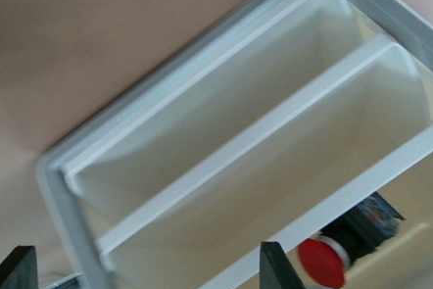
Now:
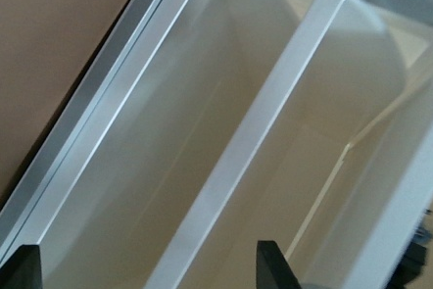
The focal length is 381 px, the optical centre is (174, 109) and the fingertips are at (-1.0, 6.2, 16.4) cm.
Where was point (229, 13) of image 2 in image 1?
[320, 29]
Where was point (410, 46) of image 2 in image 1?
out of view
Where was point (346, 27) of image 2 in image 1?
[389, 64]
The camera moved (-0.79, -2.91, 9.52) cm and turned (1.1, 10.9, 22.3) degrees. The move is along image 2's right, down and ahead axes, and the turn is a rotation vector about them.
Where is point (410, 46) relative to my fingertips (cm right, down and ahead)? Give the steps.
Match in image 1: out of view, so can't triangulate
Estimated depth ≈ 18.6 cm
Right of the camera ≈ 11.7 cm
Down from the camera ≈ -3.1 cm
From the fingertips = (right, down, depth) - fingertips = (11.7, -3.1, 18.6) - (-1.0, 6.2, 16.4) = (12.7, -9.3, 2.2) cm
Between the fingers? no
